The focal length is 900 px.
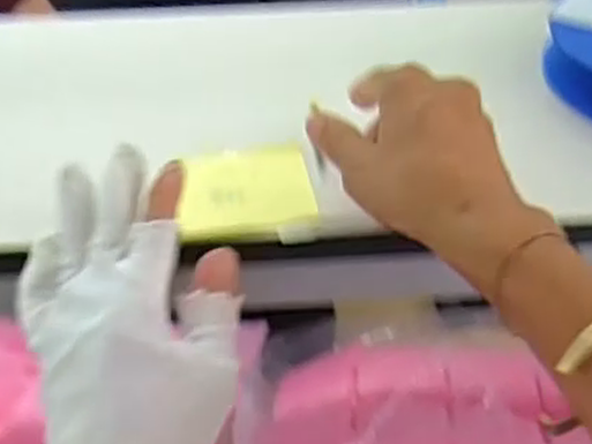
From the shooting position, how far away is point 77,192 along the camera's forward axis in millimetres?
438

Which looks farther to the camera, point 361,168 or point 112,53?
point 112,53

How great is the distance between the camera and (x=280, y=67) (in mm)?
738

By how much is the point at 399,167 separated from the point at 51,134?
1.216 feet

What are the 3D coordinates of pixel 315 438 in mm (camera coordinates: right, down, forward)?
(16, 181, 752)

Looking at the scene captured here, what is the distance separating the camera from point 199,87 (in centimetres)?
72.8

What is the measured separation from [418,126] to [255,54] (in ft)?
1.196

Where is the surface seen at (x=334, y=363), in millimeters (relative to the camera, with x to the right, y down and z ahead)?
(36, 134, 849)

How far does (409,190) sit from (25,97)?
0.392 metres

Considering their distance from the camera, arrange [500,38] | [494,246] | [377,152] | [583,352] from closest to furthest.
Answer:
[583,352], [494,246], [377,152], [500,38]

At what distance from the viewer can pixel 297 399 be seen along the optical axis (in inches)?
31.99

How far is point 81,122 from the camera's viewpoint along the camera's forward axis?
27.33 inches

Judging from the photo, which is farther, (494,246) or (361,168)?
(361,168)

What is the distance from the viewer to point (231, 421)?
0.786 meters

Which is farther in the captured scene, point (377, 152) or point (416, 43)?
point (416, 43)

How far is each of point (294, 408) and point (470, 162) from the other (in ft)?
1.501

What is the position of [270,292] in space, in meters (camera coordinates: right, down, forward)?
(-0.035, 0.096, 1.233)

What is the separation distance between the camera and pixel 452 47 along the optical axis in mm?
703

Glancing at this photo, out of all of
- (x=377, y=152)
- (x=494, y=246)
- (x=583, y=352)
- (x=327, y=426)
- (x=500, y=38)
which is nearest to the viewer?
(x=583, y=352)

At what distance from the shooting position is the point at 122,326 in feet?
1.249

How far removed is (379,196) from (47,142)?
35.6 centimetres

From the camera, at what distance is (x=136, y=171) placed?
439mm

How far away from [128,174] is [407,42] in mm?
344
